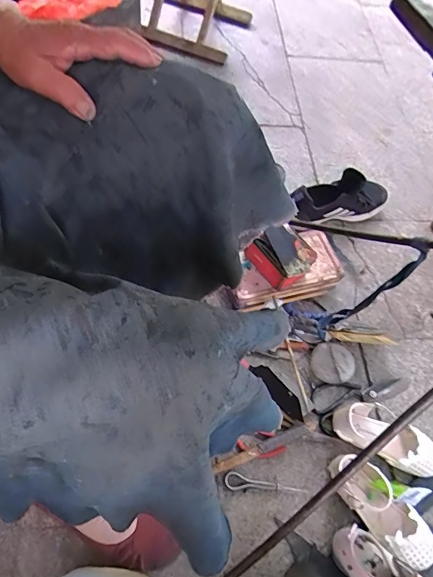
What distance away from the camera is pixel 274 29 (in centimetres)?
159.1

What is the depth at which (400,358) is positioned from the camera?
819 millimetres

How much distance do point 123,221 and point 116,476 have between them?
265 millimetres

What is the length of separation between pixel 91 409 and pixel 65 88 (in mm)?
290

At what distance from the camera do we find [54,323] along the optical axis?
0.853 ft

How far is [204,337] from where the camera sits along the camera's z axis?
10.94 inches

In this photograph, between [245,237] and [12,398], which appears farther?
[245,237]

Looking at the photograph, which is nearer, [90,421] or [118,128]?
[90,421]

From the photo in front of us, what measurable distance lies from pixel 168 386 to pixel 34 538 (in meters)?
0.477

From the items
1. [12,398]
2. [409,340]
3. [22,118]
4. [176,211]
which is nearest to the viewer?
[12,398]

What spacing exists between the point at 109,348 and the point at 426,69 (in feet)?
6.147

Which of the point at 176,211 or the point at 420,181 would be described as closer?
the point at 176,211

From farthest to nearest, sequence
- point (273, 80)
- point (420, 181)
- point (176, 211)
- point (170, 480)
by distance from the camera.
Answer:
point (273, 80)
point (420, 181)
point (176, 211)
point (170, 480)

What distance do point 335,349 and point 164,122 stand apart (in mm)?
528

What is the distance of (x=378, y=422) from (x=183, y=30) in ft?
4.471

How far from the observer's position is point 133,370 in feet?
0.852

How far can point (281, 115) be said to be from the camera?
133.6 centimetres

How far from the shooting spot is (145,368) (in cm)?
26.1

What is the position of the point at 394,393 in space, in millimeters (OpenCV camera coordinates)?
(326, 198, 756)

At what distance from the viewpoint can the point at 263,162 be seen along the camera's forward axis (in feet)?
1.579

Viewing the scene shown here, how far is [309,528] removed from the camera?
0.608 m

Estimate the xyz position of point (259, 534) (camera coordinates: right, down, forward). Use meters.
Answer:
(0.066, 0.382, 0.602)

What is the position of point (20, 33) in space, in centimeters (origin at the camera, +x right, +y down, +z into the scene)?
(-17.3, -22.1, 36.1)
